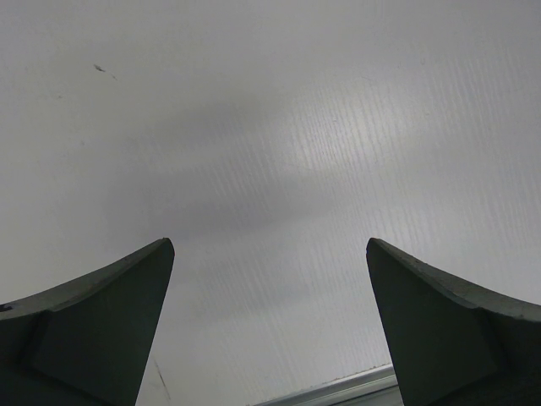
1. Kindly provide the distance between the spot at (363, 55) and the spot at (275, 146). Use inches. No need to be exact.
3 inches
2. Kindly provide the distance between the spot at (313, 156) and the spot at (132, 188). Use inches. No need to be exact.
5 inches
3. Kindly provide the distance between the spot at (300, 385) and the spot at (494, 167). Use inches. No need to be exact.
9 inches
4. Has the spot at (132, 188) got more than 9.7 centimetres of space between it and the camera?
Yes
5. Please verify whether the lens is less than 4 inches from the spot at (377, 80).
No
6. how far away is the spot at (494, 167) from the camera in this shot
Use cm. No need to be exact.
22 centimetres
